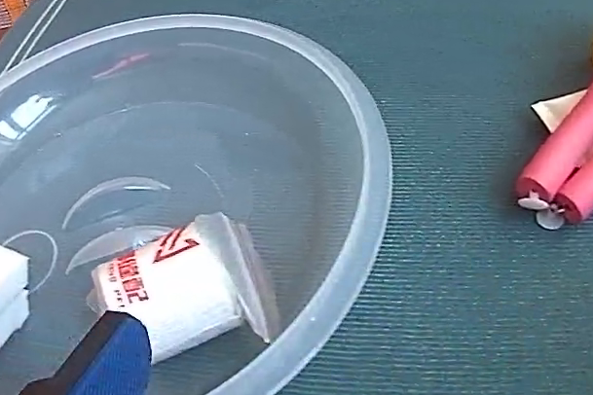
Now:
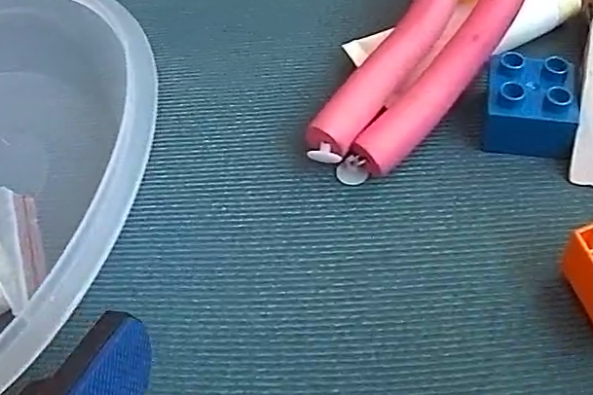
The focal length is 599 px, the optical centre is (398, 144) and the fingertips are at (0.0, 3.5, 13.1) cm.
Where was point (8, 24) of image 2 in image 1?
[199, 56]
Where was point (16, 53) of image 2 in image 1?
[205, 85]
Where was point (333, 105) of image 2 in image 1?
[539, 159]
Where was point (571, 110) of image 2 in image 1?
out of view
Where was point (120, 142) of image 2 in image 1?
[365, 183]
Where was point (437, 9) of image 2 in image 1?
out of view
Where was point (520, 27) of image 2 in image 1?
out of view
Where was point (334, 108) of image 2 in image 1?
[540, 162]
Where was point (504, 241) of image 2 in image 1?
out of view
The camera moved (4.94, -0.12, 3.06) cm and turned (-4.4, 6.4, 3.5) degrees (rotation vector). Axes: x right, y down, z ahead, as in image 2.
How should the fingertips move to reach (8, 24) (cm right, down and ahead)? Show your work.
Same point in image 1: (199, 56)
Lens distortion: too large to triangulate
Depth by eye ≈ 23.0 cm
Right of the camera ≈ -18.0 cm
Down from the camera ≈ -5.5 cm
Offset = (right, down, depth) - fingertips = (-18.0, -5.5, 23.0) - (0.0, 3.5, 13.1) = (-18.0, -9.0, 9.9) cm
Between the fingers? no
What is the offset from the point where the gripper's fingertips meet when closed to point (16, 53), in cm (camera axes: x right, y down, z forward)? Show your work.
Same point in image 1: (205, 85)
Lens distortion: too large to triangulate
Depth by eye ≈ 23.4 cm
Right of the camera ≈ -17.7 cm
Down from the camera ≈ -4.2 cm
Offset = (right, down, depth) - fingertips = (-17.7, -4.2, 23.4) - (0.0, 3.5, 13.1) = (-17.7, -7.7, 10.3) cm
Between the fingers? no
